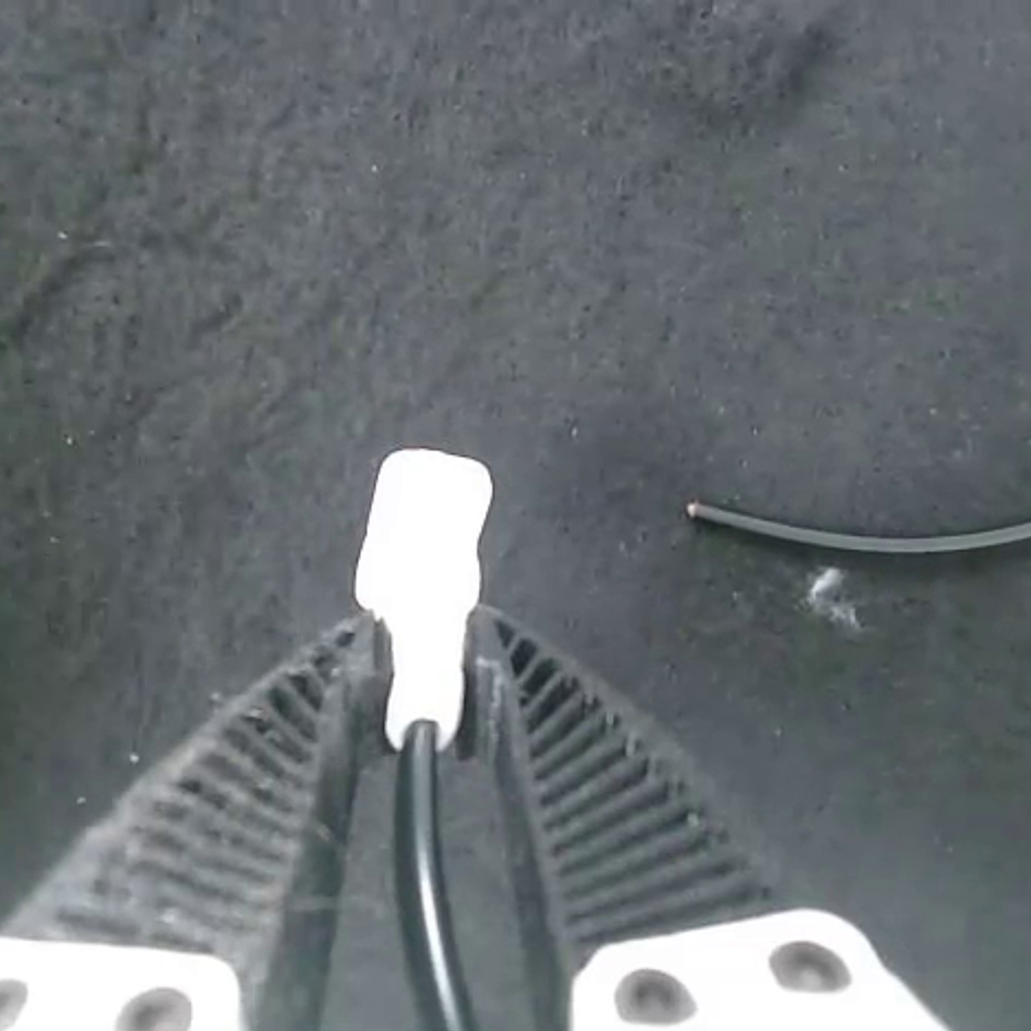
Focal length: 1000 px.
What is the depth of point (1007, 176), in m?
0.184
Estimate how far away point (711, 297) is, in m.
0.183
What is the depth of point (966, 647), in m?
0.179
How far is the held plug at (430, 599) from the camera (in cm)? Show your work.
Real size ≈ 1.7 cm
Edges: (354, 589), (476, 605)
Size in the image = √((476 − 354)² + (605 − 589)²) = 123 px
Depth = focal length × real size ÷ size in the image = 1000 × 1.7 ÷ 123 = 13.8 cm
